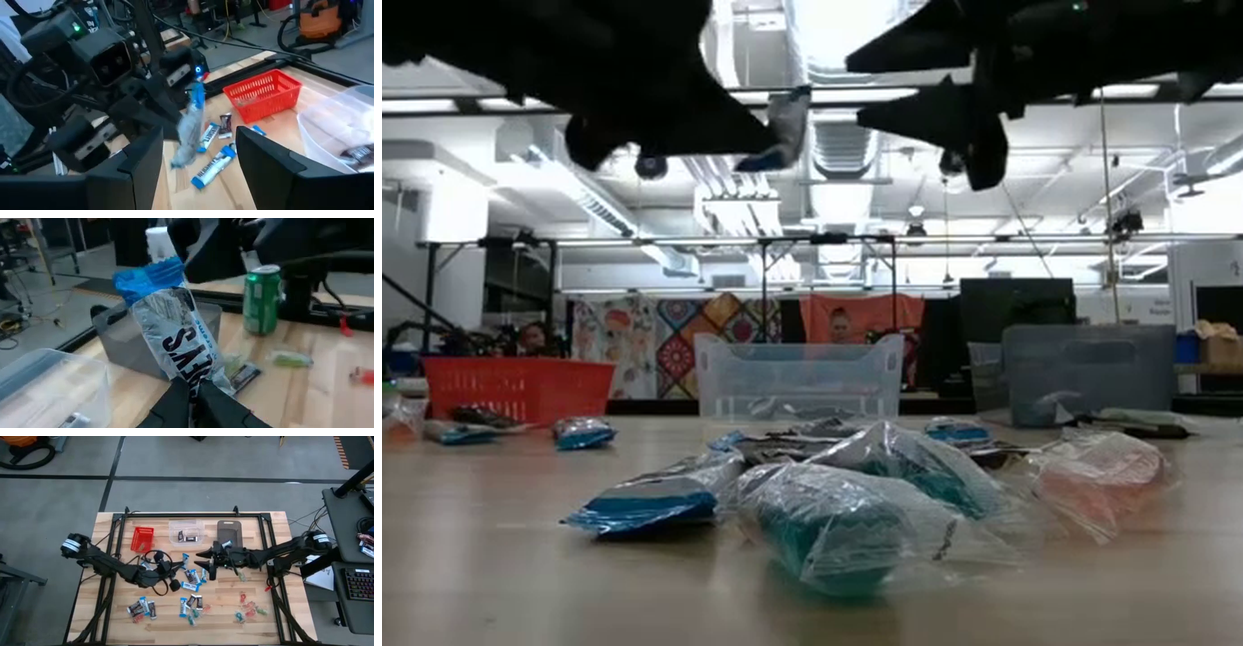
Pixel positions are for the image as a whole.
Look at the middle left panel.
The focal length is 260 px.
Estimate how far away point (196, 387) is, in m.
0.099
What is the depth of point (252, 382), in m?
0.388
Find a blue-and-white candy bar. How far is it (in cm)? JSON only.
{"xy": [171, 327], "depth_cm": 10.2}
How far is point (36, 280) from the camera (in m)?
4.119
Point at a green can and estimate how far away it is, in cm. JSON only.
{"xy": [261, 298], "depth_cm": 45.8}
